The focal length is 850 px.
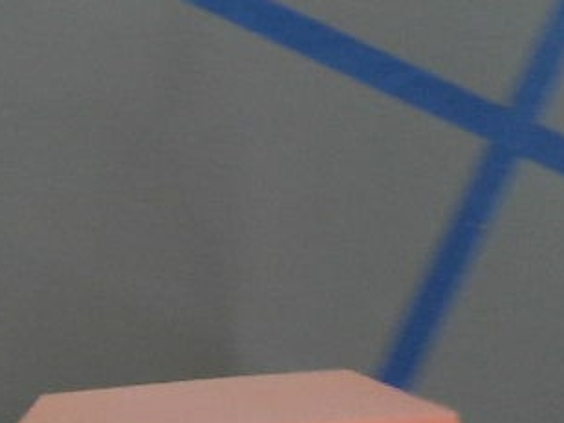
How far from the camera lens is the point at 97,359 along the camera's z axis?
0.715ft

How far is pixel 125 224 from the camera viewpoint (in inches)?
8.73

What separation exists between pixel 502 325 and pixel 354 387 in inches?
3.48

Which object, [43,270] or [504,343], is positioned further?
[504,343]

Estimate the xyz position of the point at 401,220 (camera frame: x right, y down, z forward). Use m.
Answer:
(0.032, 0.003, 0.236)

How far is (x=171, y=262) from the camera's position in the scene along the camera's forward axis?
0.732 feet

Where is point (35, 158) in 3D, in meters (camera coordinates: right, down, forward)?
(-0.065, -0.014, 0.219)

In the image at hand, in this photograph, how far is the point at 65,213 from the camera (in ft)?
0.719

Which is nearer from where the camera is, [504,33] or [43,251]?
[43,251]

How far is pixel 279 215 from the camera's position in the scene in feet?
0.753

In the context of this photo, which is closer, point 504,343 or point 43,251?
point 43,251

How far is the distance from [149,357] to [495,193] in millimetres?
104

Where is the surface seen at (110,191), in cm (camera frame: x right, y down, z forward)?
(-4.5, -0.5, 22.2)

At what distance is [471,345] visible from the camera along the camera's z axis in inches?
9.31

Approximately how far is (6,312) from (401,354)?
106 millimetres

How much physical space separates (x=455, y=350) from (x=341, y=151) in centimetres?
6.2

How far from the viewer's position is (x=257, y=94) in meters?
0.231

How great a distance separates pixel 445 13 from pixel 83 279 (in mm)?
122

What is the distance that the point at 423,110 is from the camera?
239mm

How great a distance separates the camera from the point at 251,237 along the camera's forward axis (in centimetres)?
22.8

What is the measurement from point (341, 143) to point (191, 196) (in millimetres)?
43
